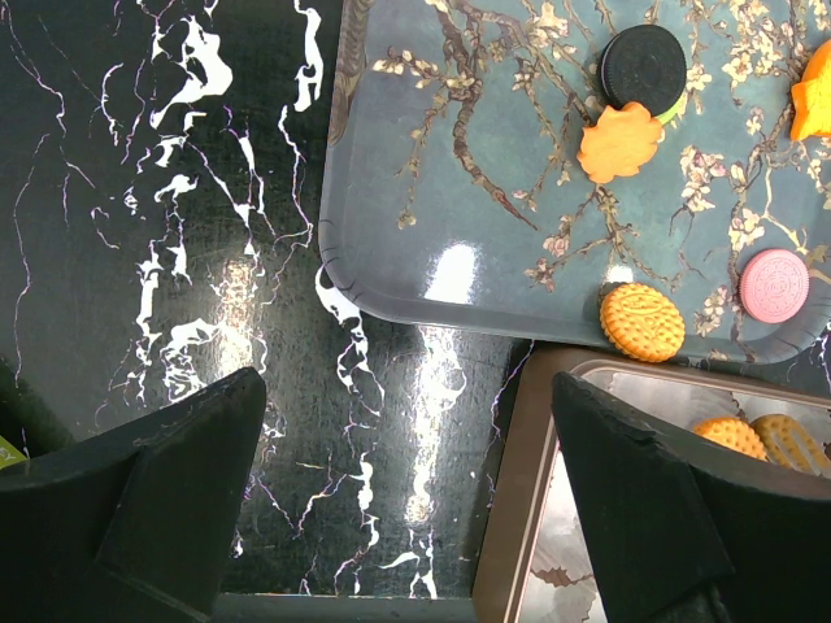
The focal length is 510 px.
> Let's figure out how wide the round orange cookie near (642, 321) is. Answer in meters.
The breadth of the round orange cookie near (642, 321) is about 0.047 m.
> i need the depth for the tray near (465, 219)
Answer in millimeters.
In camera coordinates, the tray near (465, 219) has a depth of 278 mm.
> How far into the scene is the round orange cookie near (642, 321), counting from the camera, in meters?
From the lens, the round orange cookie near (642, 321) is about 0.275 m away.
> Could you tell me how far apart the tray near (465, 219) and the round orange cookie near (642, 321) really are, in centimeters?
The segment joining the tray near (465, 219) and the round orange cookie near (642, 321) has a length of 11.1 cm.
